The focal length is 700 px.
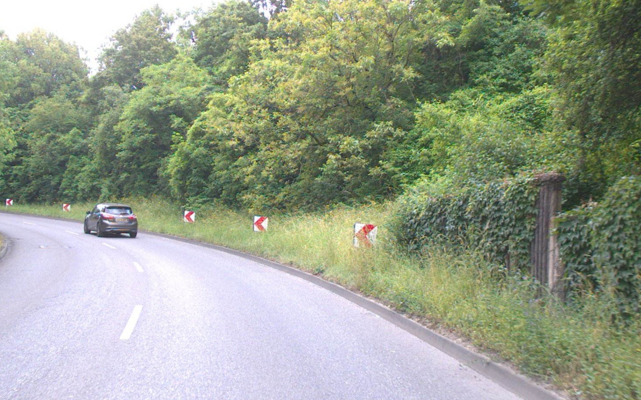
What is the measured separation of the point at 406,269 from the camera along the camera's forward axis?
1147 cm

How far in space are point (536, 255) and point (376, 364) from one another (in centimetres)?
310

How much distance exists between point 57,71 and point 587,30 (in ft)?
213

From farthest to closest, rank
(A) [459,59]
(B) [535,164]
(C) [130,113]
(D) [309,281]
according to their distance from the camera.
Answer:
(C) [130,113]
(A) [459,59]
(D) [309,281]
(B) [535,164]

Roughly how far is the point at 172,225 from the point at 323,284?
21.7 m

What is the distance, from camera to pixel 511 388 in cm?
634

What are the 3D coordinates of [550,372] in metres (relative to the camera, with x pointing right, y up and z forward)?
(1.95, -1.39, 5.93)

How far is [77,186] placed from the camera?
5432 cm

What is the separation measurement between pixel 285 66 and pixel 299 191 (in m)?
5.49

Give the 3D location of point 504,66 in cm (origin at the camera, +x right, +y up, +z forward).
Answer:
(615, 425, 2365)

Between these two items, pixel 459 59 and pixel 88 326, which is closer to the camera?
pixel 88 326

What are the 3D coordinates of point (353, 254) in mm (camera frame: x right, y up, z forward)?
(638, -1022, 13825)

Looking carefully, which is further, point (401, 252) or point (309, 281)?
point (309, 281)

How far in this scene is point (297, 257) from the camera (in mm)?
18194

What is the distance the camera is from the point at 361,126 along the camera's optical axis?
25.7m

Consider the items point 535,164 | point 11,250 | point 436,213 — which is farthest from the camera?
point 11,250

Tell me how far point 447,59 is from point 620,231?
21.1m

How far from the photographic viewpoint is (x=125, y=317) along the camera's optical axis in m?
10.1

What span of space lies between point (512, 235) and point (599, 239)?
2329 millimetres

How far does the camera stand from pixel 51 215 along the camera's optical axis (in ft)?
165

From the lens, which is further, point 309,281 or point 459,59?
point 459,59

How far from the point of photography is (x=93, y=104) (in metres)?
57.3

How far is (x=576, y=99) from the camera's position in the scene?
380 inches
